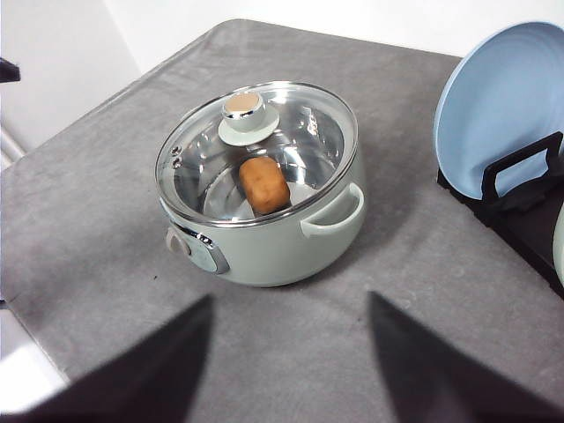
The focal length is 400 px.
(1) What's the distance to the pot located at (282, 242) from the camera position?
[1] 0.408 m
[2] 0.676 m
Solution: 1
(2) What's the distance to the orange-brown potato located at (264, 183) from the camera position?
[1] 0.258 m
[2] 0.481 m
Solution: 2
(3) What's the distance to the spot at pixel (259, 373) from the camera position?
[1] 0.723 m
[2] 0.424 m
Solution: 2
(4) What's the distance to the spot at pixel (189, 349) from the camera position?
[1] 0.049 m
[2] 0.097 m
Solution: 2
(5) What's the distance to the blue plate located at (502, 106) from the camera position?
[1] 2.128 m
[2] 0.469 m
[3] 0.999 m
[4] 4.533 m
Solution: 2
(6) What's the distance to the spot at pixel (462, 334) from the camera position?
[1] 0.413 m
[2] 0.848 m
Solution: 1
